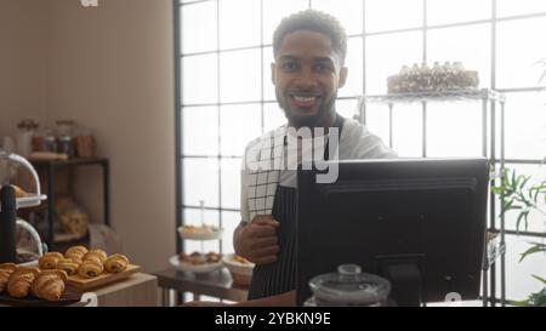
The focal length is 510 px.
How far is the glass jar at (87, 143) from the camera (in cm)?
355.7
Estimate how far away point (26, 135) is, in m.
3.496
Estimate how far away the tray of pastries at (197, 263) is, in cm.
274.6
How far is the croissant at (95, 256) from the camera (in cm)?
177.4
